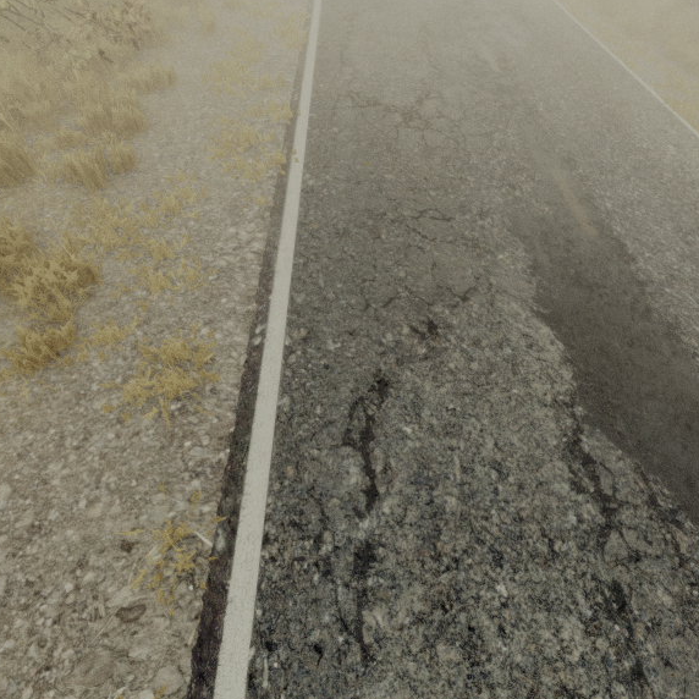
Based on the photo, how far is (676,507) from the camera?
2.79 m

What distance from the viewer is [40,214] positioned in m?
4.42

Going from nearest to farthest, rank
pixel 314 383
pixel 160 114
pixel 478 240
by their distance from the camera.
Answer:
pixel 314 383 < pixel 478 240 < pixel 160 114

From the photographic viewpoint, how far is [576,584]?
96.5 inches

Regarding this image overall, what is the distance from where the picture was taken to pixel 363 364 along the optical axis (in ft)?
11.1

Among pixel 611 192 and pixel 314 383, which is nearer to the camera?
pixel 314 383

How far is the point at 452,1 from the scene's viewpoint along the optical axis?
34.0ft

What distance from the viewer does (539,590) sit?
95.3 inches

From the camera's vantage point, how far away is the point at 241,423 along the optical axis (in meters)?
3.08

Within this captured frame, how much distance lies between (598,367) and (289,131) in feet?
17.1

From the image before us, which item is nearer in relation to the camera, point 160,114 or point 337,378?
point 337,378

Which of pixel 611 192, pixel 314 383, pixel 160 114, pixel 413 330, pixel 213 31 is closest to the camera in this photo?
pixel 314 383

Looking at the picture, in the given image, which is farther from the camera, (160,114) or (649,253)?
(160,114)

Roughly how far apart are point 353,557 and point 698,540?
2.42m

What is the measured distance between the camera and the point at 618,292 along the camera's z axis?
4134mm

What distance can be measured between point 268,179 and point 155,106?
2565 mm

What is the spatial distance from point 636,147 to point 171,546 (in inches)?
331

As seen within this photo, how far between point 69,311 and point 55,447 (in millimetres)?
1295

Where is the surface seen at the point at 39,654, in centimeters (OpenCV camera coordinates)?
(-176, 174, 224)

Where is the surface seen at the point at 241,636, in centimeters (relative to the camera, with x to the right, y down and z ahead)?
(-62, 165, 224)

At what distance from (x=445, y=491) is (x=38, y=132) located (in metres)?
6.85

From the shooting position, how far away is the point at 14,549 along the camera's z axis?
2537 millimetres

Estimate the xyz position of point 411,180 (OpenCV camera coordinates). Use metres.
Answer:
(0.81, -2.21, 5.13)
